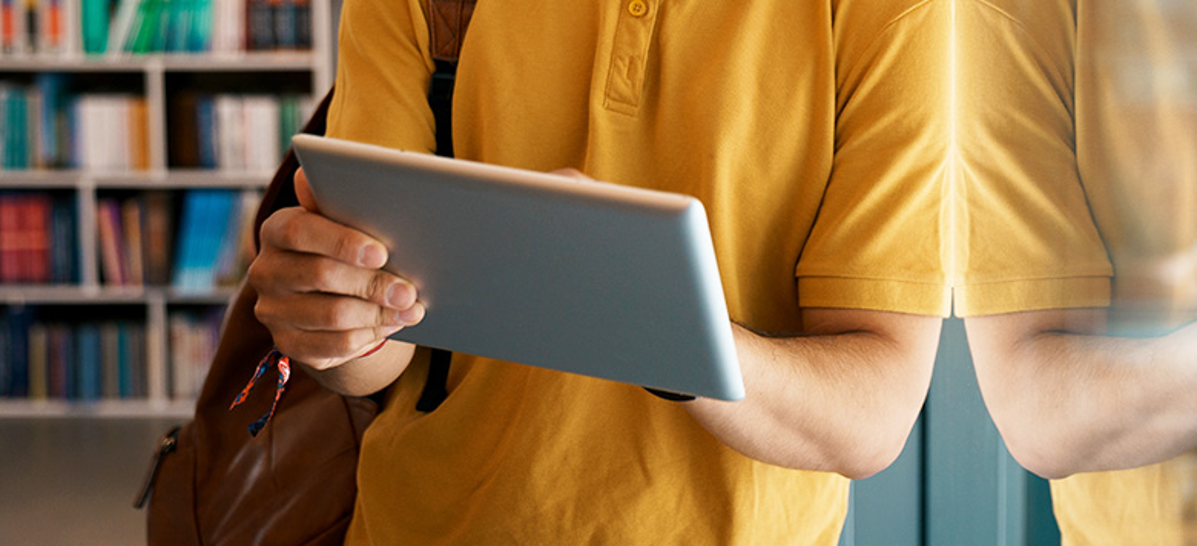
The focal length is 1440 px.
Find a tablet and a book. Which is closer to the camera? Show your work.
Tablet: pixel (539, 264), depth: about 78.2 cm
Book: pixel (191, 241), depth: about 368.8 cm
Depths: 78.2 < 368.8
Answer: tablet
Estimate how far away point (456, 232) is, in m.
0.788
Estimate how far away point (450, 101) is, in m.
1.081
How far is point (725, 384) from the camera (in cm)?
77.3
